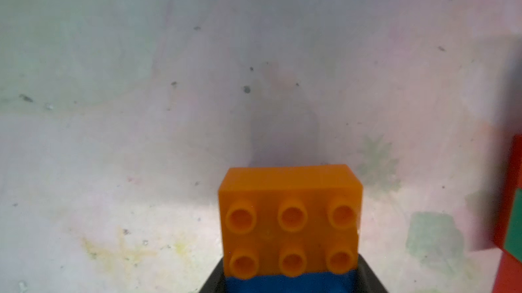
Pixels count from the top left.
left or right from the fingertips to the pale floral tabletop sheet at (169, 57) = left
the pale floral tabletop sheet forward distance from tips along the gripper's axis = 3.5 cm
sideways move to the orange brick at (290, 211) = 0.1 cm to the right
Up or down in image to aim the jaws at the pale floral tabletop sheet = up
